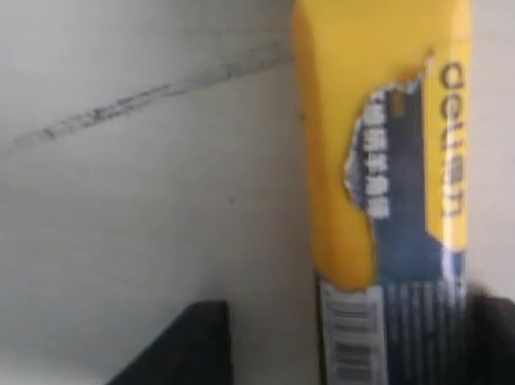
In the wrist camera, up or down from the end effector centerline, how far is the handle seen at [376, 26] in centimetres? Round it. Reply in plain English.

Nudge it 6 centimeters up.

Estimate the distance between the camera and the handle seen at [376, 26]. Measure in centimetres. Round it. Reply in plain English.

It's 9 centimeters away.

